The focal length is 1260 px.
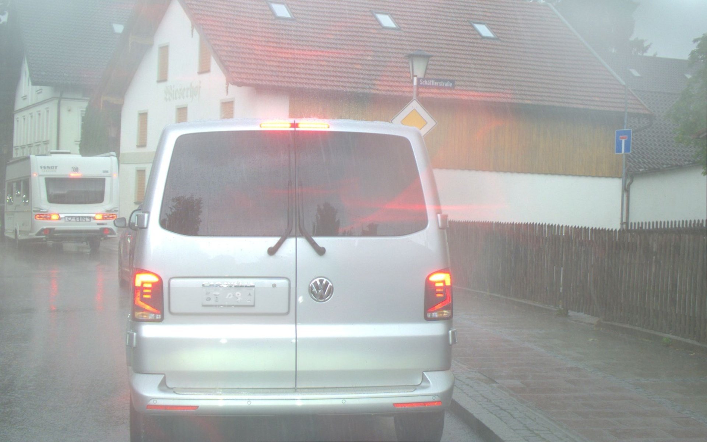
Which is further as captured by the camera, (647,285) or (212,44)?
(212,44)

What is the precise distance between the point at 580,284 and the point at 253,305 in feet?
29.1

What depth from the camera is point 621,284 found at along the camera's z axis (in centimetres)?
1363

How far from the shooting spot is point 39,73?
70.8 m

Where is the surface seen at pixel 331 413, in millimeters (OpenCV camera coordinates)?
(-101, 1021, 6588)

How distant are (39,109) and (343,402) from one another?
217 ft

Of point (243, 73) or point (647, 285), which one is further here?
point (243, 73)

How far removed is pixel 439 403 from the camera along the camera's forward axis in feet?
21.9

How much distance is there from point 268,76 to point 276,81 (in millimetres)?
286

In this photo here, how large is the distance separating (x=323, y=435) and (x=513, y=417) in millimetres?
1005

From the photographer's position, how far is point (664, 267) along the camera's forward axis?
1256 cm

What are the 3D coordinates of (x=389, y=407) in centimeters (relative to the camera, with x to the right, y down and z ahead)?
(20, 101, 667)

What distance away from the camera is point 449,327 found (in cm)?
676

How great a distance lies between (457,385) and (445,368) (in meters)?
0.11

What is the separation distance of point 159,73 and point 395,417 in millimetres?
40786

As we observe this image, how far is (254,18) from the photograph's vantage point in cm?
4100

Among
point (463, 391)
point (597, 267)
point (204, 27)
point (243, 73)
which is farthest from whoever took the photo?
point (204, 27)

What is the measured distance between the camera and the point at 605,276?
14.0 meters

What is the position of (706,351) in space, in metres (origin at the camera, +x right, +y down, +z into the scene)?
(3.22, 1.22, 11.44)

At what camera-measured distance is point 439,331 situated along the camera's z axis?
6.75 m

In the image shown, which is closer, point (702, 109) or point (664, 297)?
point (664, 297)

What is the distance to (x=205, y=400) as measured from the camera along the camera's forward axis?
6.54m

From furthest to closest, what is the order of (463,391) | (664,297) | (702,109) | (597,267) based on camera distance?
(702,109), (597,267), (664,297), (463,391)
